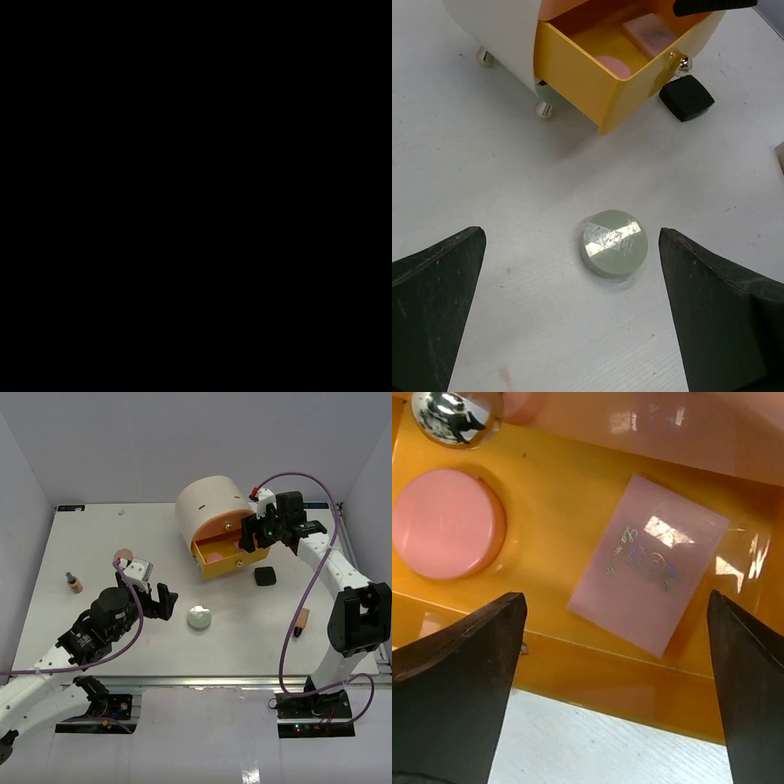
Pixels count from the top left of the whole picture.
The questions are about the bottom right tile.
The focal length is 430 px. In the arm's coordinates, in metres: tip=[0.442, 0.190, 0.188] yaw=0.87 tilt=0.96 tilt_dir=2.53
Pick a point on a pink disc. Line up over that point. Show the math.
Pink disc: at (446, 523)
Where the gripper would land: (634, 598)
Offset right in the image ~ -0.092 m
Offset up in the image ~ 0.035 m
Image right, in the arm's axes = (cos(yaw), sin(yaw)) = (cos(0.87), sin(0.87)) = (0.645, 0.764)
Image up, in the arm's axes = (-sin(yaw), cos(yaw)) = (-0.764, 0.645)
Move = offset right * image right + offset up * image up = -0.092 * (0.645, 0.764) + 0.035 * (-0.764, 0.645) = (-0.086, -0.048) m
Target = tip + move = (0.442, 0.190) + (-0.086, -0.048) = (0.356, 0.142) m
Distance to move = sqrt((-0.086)**2 + (-0.048)**2) = 0.098 m
Lined up already (within 0.02 m)? 0.098 >= 0.02, so no
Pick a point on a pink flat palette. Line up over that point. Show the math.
Pink flat palette: at (650, 559)
Where the gripper would land: (634, 598)
Offset right in the image ~ 0.007 m
Offset up in the image ~ 0.018 m
Image right, in the arm's axes = (cos(yaw), sin(yaw)) = (cos(0.87), sin(0.87)) = (0.645, 0.764)
Image up, in the arm's axes = (-sin(yaw), cos(yaw)) = (-0.764, 0.645)
Move = offset right * image right + offset up * image up = 0.007 * (0.645, 0.764) + 0.018 * (-0.764, 0.645) = (-0.009, 0.017) m
Target = tip + move = (0.442, 0.190) + (-0.009, 0.017) = (0.433, 0.207) m
Distance to move = sqrt((-0.009)**2 + 0.017**2) = 0.019 m
Lined up already (within 0.02 m)? 0.019 < 0.02, so yes
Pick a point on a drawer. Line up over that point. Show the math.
Drawer: at (611, 671)
Where the gripper would land: (634, 598)
Offset right in the image ~ -0.008 m
Offset up in the image ~ -0.032 m
Image right, in the arm's axes = (cos(yaw), sin(yaw)) = (cos(0.87), sin(0.87)) = (0.645, 0.764)
Image up, in the arm's axes = (-sin(yaw), cos(yaw)) = (-0.764, 0.645)
Move = offset right * image right + offset up * image up = -0.008 * (0.645, 0.764) + (-0.032) * (-0.764, 0.645) = (0.019, -0.027) m
Target = tip + move = (0.442, 0.190) + (0.019, -0.027) = (0.461, 0.163) m
Distance to move = sqrt(0.019**2 + (-0.027)**2) = 0.033 m
Lined up already (within 0.02 m)? 0.033 >= 0.02, so no
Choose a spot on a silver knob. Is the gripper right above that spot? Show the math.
Silver knob: at (455, 409)
Where the gripper would land: (634, 598)
Offset right in the image ~ -0.033 m
Offset up in the image ~ 0.050 m
Image right, in the arm's axes = (cos(yaw), sin(yaw)) = (cos(0.87), sin(0.87)) = (0.645, 0.764)
Image up, in the arm's axes = (-sin(yaw), cos(yaw)) = (-0.764, 0.645)
Move = offset right * image right + offset up * image up = -0.033 * (0.645, 0.764) + 0.050 * (-0.764, 0.645) = (-0.059, 0.007) m
Target = tip + move = (0.442, 0.190) + (-0.059, 0.007) = (0.383, 0.197) m
Distance to move = sqrt((-0.059)**2 + 0.007**2) = 0.059 m
Lined up (within 0.02 m)? 0.059 >= 0.02, so no
